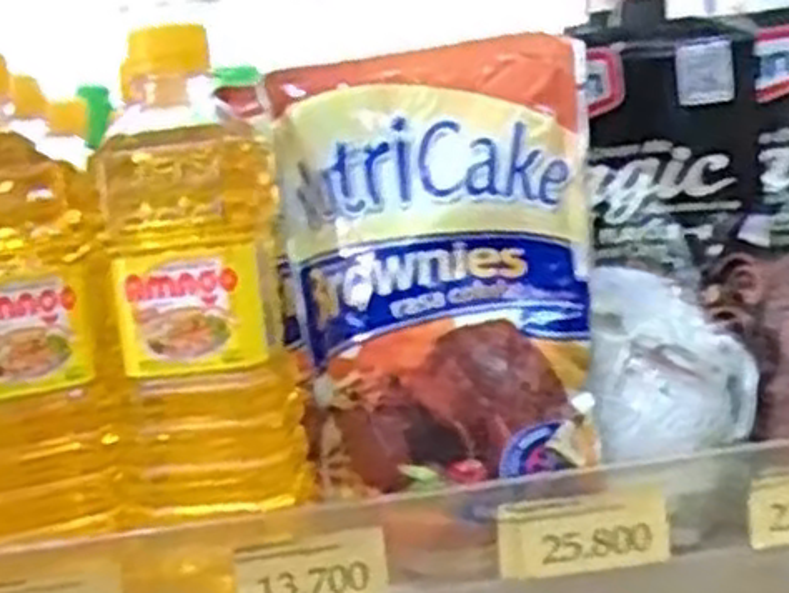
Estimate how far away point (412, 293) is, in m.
0.383
